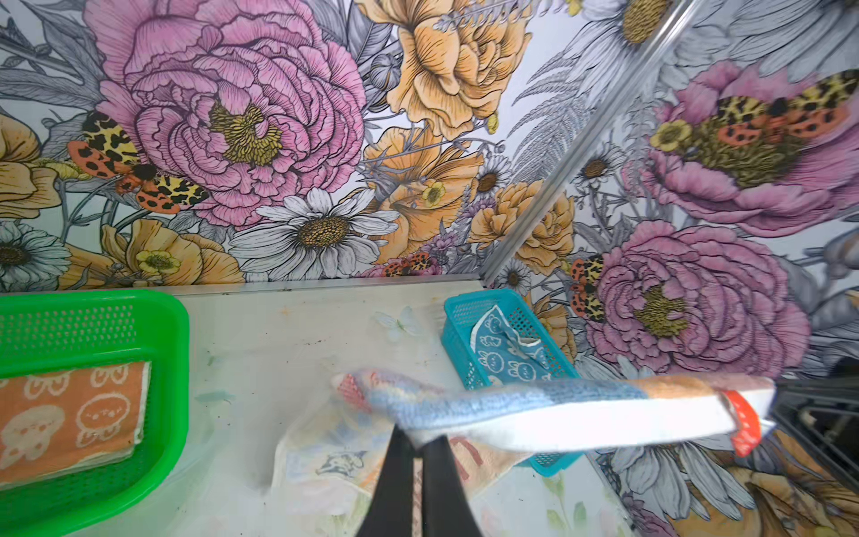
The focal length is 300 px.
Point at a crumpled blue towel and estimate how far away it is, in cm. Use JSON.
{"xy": [506, 357], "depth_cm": 76.1}
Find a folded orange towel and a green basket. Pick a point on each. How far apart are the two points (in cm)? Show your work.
Folded orange towel: pixel (69, 414), depth: about 37.6 cm
Green basket: pixel (172, 353), depth: about 41.7 cm
Gap across the image: about 11.3 cm
Depth gap = 41.7 - 37.6 = 4.1 cm
Straight-line distance = sqrt(gap across the image^2 + depth gap^2) = sqrt(11.3^2 + 4.1^2) = 12.0 cm
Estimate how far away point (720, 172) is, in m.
0.56
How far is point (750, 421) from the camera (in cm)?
16.4
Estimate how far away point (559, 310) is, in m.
0.82
